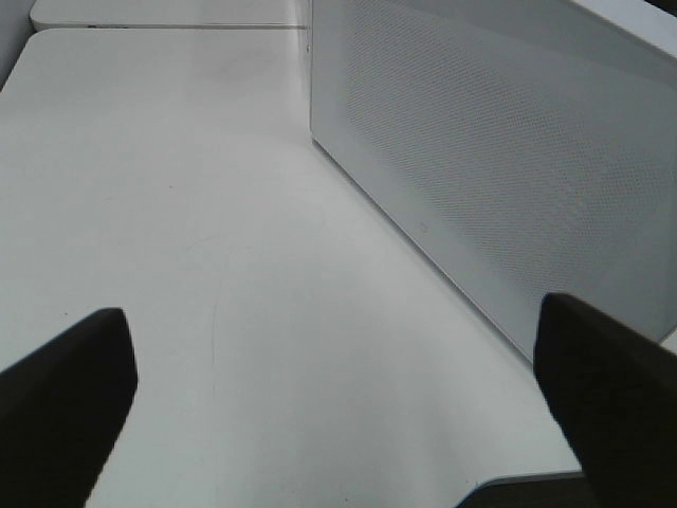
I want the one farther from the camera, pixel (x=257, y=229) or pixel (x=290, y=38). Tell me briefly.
The farther one is pixel (x=290, y=38).
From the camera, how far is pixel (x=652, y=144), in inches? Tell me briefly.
Roughly 9.7 in.
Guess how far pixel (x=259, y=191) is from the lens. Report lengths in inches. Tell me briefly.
About 19.6 in.
